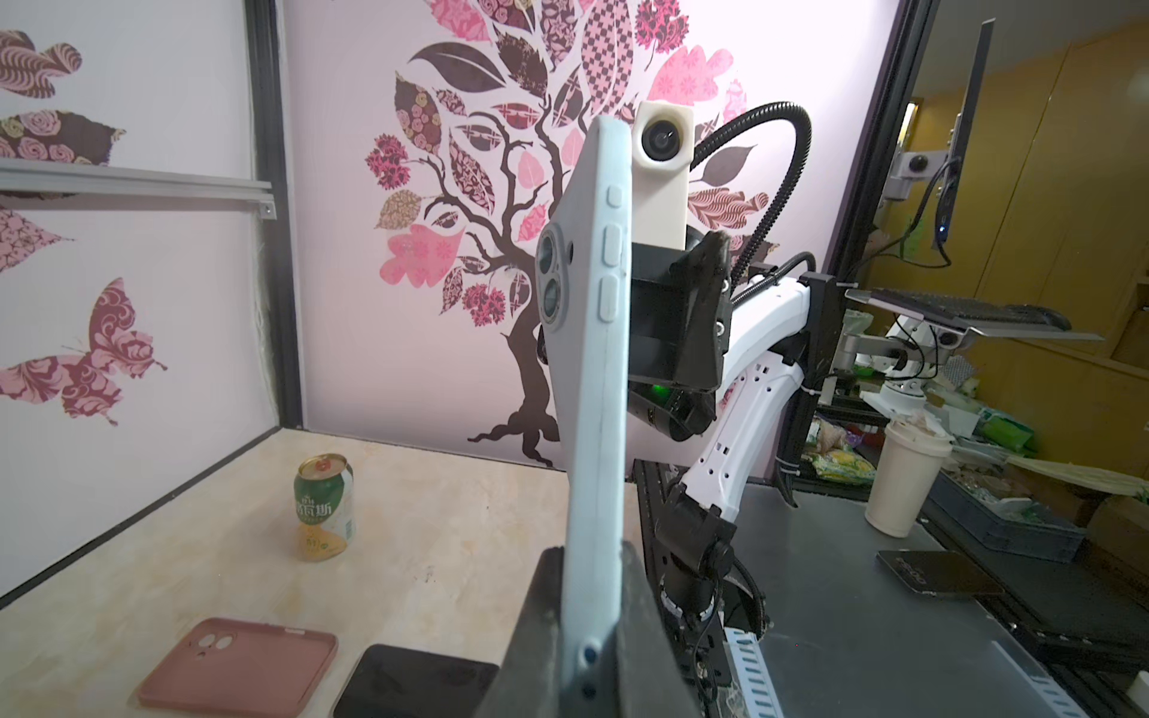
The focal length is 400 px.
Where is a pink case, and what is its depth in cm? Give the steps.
Location: (237, 669)
Edges: (162, 660), (322, 677)
Apparent size = sqrt((322 - 162)^2 + (677 - 660)^2) = 161 px
True size: about 15.9 cm
Depth = focal length * true size / apparent size = 400 * 15.9 / 161 = 39.5 cm
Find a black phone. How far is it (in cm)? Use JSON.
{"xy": [401, 684], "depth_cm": 40.2}
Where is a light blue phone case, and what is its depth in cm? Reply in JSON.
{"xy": [584, 243], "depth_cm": 8.9}
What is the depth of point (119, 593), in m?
0.460
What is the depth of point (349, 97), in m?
0.742
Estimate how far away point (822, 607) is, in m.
0.556
